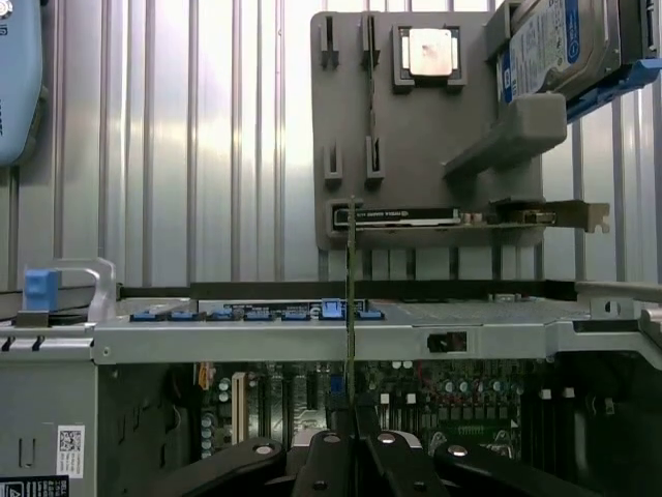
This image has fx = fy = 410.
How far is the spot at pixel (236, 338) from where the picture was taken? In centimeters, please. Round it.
20 centimeters, roughly.

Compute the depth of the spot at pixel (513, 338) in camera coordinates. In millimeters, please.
I'd estimate 202 millimeters.

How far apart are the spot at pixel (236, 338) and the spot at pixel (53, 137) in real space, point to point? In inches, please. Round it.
Roughly 12 inches in a straight line.

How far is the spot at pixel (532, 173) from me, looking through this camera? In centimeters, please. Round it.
37 centimeters, roughly.

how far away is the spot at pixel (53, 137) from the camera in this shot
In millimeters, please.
363 millimeters or so.

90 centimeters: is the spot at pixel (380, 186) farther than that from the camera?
No

